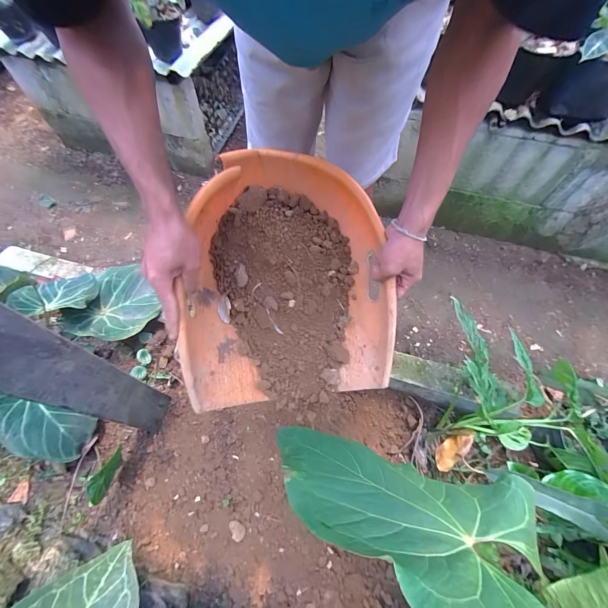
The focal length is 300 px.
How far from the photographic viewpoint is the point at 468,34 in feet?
1.08

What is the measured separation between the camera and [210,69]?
1.53 metres

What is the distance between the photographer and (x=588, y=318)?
1084 millimetres

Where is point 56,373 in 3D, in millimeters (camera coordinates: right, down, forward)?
(-382, 105, 446)

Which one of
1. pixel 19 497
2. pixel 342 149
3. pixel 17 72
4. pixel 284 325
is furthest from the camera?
pixel 17 72

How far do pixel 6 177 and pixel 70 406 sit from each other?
56.47 inches

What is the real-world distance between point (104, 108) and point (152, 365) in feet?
2.23

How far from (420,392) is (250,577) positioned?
23.19 inches

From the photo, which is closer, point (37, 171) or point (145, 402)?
point (145, 402)

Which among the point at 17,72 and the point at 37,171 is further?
the point at 37,171

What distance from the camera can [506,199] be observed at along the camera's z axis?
3.465ft

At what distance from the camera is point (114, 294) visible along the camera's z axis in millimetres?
882

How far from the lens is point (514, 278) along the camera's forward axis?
1.15m

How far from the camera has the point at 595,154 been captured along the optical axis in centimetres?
87.8

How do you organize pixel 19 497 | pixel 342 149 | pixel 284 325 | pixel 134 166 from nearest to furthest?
pixel 134 166, pixel 284 325, pixel 342 149, pixel 19 497

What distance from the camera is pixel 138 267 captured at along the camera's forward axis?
3.047ft

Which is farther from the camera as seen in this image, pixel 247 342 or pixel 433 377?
pixel 433 377

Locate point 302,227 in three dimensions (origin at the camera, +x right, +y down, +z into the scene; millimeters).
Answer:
(-6, -145, 562)

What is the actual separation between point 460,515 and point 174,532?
661mm

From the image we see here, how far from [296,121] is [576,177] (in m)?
0.91

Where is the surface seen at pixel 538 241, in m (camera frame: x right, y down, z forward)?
(0.866, -0.234, 1.169)

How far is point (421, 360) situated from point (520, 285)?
60.4cm

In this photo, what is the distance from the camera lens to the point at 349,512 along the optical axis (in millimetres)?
404
